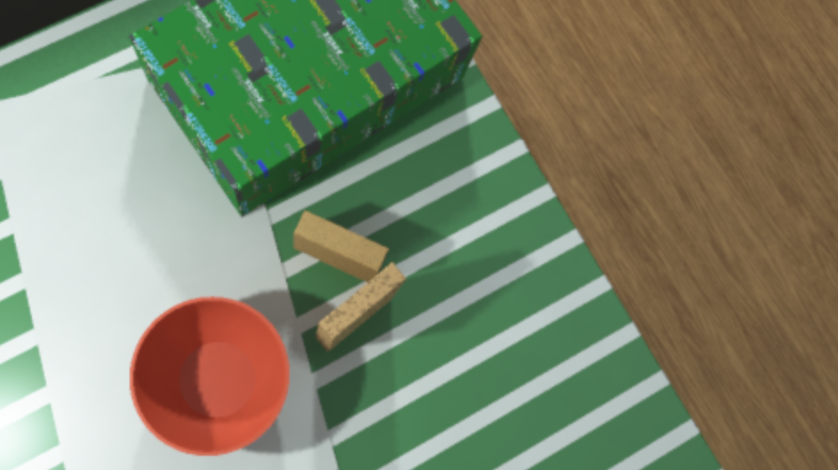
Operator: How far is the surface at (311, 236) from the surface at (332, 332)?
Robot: 3.7 inches
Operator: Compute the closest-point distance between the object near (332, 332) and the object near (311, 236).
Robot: 0.2 inches
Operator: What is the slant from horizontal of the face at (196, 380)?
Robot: 0°
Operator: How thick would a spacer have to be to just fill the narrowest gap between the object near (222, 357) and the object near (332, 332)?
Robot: 1.2 inches
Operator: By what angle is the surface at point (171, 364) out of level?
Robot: 45°
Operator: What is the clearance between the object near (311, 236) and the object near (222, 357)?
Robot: 2.8 inches
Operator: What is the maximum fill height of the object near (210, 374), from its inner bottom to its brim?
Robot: 2.3 inches
